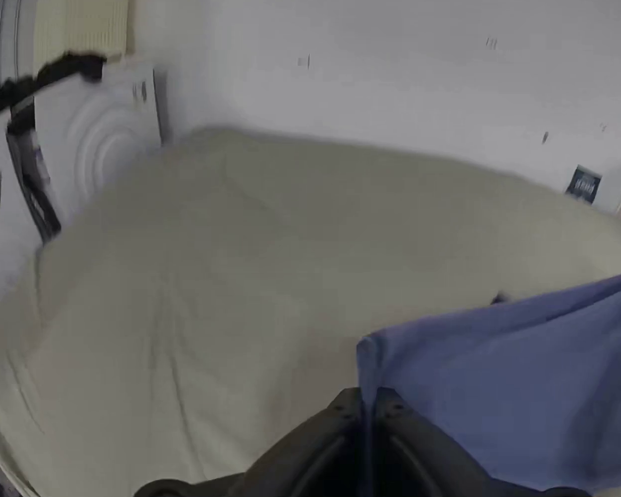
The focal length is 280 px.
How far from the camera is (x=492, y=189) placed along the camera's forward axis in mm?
734

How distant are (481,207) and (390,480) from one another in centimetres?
71.4

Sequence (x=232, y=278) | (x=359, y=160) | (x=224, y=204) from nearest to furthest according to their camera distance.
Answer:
(x=232, y=278) < (x=224, y=204) < (x=359, y=160)

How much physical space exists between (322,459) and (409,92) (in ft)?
3.554

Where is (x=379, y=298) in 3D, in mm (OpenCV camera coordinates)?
(99, 72, 393)

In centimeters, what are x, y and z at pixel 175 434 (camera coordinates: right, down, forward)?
(-16.1, 19.6, 24.9)

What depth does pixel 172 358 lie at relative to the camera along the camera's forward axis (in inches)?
12.69

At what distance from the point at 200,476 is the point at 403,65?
45.35 inches

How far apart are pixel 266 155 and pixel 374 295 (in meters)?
0.589

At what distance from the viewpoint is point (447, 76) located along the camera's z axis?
2.648 ft

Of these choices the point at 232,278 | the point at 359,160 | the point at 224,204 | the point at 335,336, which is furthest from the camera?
the point at 359,160

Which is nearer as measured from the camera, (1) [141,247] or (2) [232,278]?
(2) [232,278]

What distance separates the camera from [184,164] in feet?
2.541

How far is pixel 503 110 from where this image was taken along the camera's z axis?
80.9 cm

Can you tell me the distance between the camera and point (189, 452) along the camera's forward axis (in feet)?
0.770

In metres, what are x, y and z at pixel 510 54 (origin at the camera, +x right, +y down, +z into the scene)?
(0.653, -0.730, 0.678)

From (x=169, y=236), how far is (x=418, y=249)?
467 millimetres

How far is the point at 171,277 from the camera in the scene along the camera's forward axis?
1.405 feet

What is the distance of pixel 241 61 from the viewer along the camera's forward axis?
0.944m

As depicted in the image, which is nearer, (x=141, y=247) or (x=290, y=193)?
(x=141, y=247)

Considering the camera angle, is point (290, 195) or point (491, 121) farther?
point (491, 121)

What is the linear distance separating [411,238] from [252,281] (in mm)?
298

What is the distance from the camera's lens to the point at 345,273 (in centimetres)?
43.3
